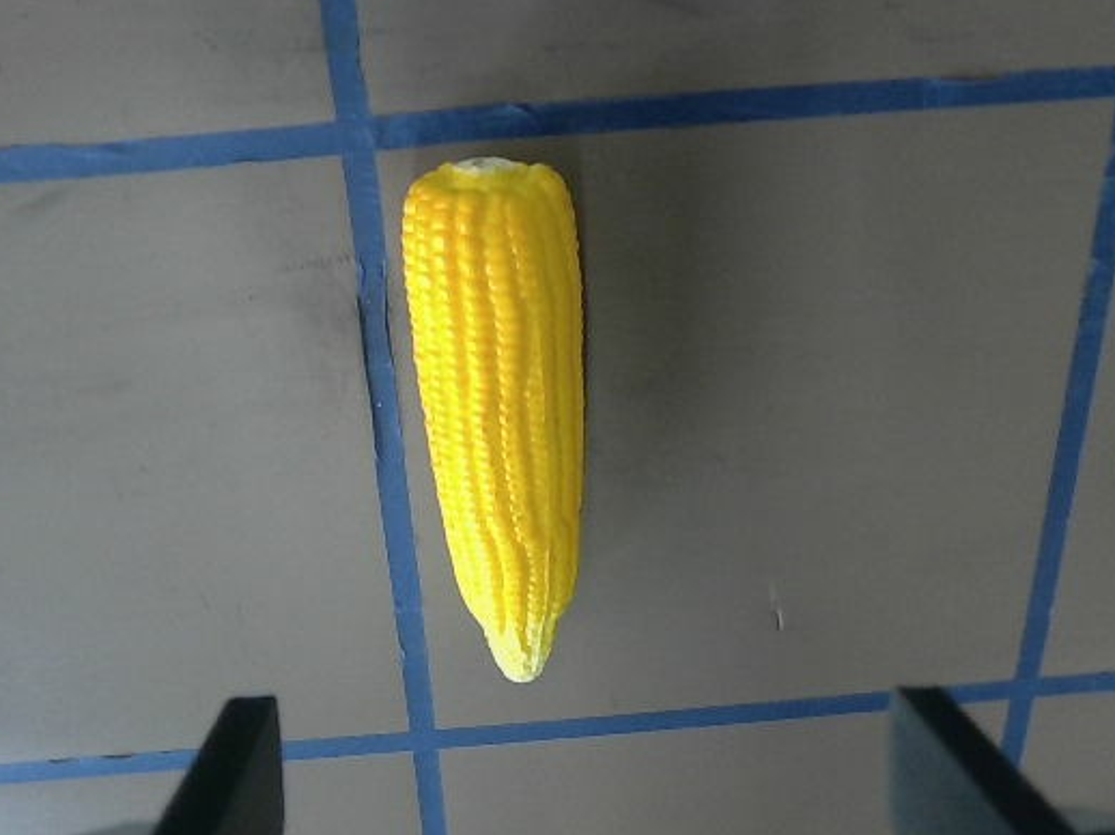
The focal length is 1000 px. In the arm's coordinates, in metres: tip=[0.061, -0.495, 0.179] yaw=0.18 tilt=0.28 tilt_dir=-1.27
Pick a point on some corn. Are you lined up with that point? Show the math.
Corn: at (498, 409)
Where the gripper would land: (525, 386)
Gap right in the image: about -0.008 m
Gap up in the image: about -0.008 m
Image right, in the arm's axes = (cos(yaw), sin(yaw)) = (cos(0.18), sin(0.18)) = (0.984, 0.179)
Image up, in the arm's axes = (-sin(yaw), cos(yaw)) = (-0.179, 0.984)
Move = gap right * image right + gap up * image up = -0.008 * (0.984, 0.179) + (-0.008) * (-0.179, 0.984) = (-0.006, -0.009) m
Target = tip + move = (0.061, -0.495) + (-0.006, -0.009) = (0.055, -0.504) m
Distance to move = sqrt((-0.006)^2 + (-0.009)^2) = 0.011 m
Lined up (within 0.02 m)? 0.011 < 0.02, so yes
